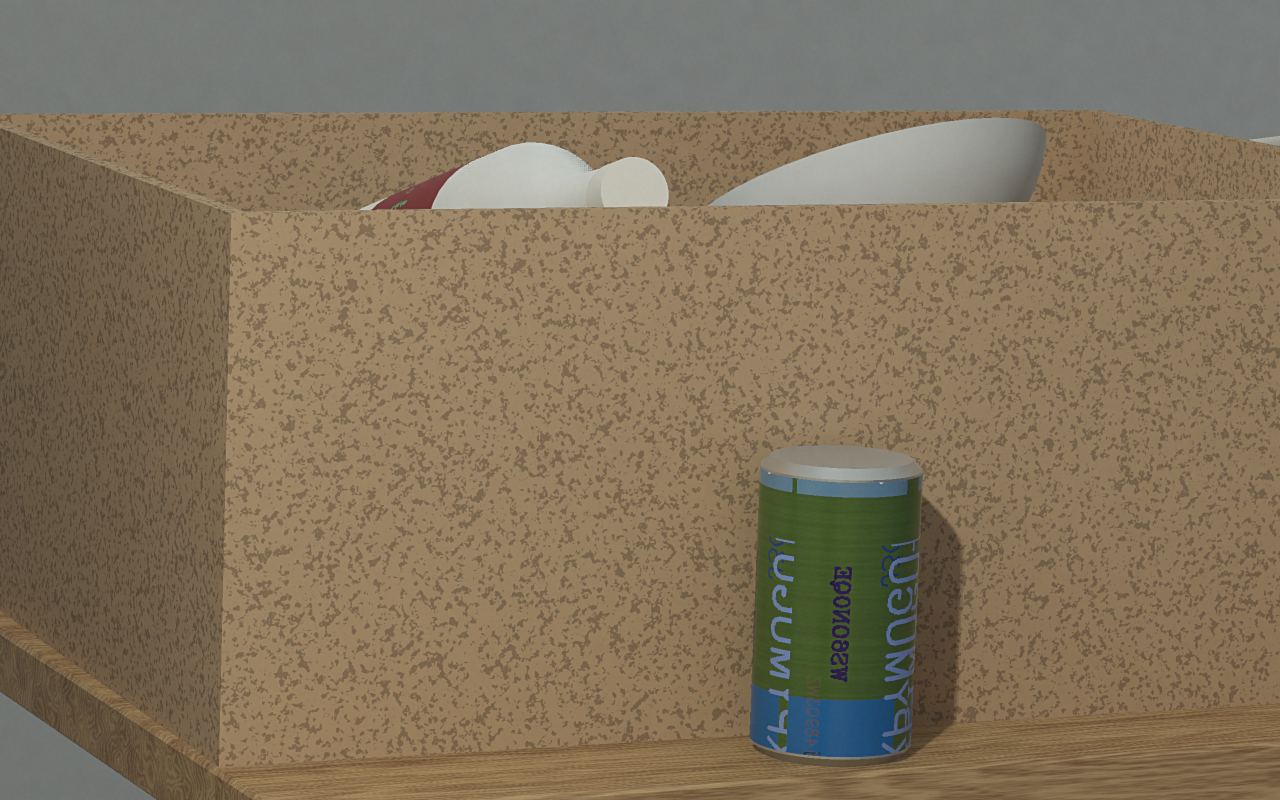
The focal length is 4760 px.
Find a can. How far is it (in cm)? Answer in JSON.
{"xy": [835, 605], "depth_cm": 190.4}
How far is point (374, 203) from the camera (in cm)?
220.9
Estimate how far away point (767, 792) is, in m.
1.893
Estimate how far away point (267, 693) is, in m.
1.883
